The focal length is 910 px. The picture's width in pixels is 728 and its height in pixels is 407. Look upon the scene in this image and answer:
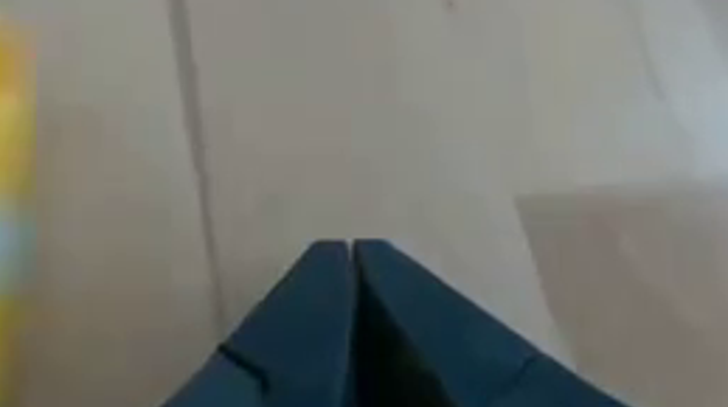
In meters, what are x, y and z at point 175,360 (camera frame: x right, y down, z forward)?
(-0.021, 0.018, 0.103)

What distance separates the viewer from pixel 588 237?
0.128 metres

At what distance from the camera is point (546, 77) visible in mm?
138

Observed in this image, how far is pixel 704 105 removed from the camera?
14.6 cm

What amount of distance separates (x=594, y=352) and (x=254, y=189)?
1.88 inches

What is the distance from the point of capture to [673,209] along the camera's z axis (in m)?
0.135

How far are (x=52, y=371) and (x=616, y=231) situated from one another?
7.7 centimetres

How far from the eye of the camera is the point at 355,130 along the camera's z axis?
0.124 metres

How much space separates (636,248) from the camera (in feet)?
0.425

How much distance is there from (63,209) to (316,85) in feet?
0.127

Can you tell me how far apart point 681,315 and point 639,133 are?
0.028 metres

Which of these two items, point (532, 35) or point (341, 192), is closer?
point (341, 192)

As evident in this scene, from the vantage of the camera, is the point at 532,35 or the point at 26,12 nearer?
the point at 26,12

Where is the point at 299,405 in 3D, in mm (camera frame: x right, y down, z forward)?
(-5, 14, 67)

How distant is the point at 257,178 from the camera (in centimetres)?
11.6

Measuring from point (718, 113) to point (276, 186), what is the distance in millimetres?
73

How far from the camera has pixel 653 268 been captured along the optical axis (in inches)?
5.08

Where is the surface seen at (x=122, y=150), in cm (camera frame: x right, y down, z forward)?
(-3.0, -0.7, 11.2)

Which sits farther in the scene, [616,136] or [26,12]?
[616,136]

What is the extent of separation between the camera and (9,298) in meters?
0.100
